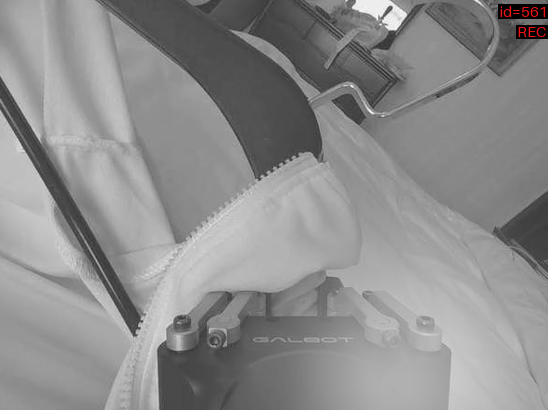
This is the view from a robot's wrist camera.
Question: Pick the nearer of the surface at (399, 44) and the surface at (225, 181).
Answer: The surface at (225, 181)

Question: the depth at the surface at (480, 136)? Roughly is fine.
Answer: 311 centimeters

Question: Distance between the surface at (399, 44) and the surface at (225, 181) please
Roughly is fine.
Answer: 316 centimeters

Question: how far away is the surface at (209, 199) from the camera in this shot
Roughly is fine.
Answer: 39 centimeters

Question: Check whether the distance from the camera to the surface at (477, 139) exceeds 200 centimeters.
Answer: Yes

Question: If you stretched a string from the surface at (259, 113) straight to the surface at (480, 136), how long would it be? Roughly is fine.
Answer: 349 centimeters

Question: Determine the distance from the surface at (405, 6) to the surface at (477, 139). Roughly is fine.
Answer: 127 centimeters

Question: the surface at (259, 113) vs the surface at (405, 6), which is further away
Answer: The surface at (405, 6)

